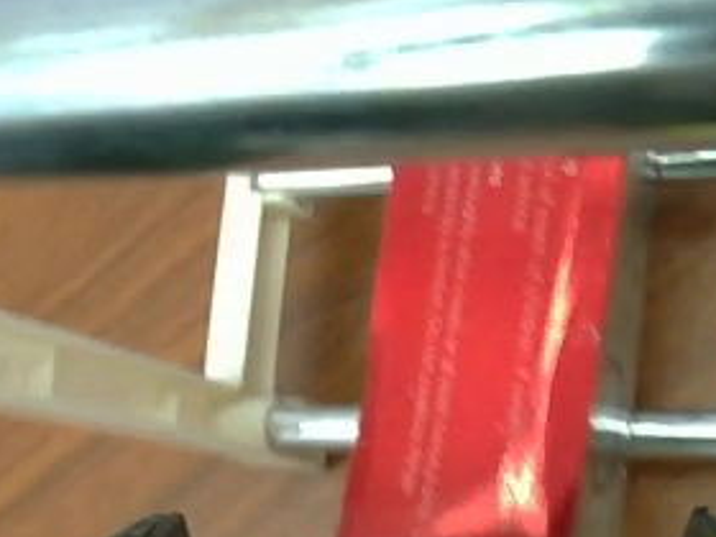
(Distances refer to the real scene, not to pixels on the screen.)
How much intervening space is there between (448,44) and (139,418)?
13.2 cm

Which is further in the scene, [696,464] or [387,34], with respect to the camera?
[696,464]

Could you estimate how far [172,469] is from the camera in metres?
0.264

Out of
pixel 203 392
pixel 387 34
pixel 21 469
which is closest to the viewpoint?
pixel 387 34

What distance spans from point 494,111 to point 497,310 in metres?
0.082

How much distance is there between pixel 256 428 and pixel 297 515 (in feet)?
0.119

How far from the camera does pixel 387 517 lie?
153mm

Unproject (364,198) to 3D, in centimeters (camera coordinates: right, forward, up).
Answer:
(0.2, 26.1, 1.7)

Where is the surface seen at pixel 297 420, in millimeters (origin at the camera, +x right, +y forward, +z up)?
(-13, 221, -34)

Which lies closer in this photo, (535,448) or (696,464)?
(535,448)

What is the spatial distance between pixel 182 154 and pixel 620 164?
0.086 metres

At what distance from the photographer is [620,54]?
0.071 metres

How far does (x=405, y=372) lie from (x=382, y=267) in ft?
0.059

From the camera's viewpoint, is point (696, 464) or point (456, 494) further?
point (696, 464)

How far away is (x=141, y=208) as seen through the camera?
29.0 cm

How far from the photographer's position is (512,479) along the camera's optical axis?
14.6cm

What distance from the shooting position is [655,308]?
0.223 metres

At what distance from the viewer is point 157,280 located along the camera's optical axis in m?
0.282

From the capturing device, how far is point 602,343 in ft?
0.484

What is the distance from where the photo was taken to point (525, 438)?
14.7 centimetres

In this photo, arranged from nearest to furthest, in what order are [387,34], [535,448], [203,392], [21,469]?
[387,34] < [535,448] < [203,392] < [21,469]

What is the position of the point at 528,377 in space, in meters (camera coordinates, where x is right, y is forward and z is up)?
(0.026, 0.149, -0.016)

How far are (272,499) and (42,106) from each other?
0.177m
